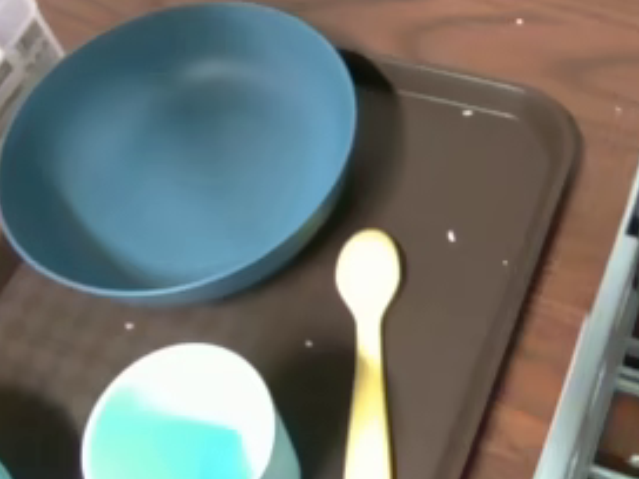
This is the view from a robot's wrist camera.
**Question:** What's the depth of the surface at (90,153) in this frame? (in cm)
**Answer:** Estimated at 49 cm.

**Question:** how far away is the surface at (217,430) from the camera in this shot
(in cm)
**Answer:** Roughly 35 cm.

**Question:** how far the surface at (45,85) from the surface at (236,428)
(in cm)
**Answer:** I get 25 cm.

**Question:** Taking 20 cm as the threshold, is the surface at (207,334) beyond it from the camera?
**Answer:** Yep

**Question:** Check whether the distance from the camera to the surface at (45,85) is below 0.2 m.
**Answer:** Nope

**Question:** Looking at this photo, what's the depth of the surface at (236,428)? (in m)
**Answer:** Maybe 0.34 m.

